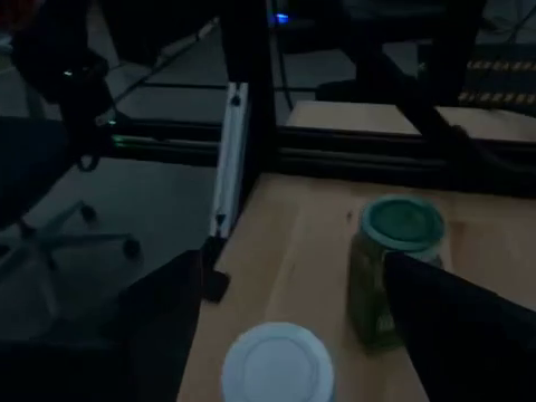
**Question:** With image rows numbered from the top starting at zero, is the row number of the lid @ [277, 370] larger than that of the green-lidded jar?
**Answer:** yes

**Question:** To find the lid in the image after spotting the green-lidded jar, should I look right or left?
**Answer:** left

**Question:** To move the view from the lid over to the green-lidded jar, should the frame pan left or right?
**Answer:** right

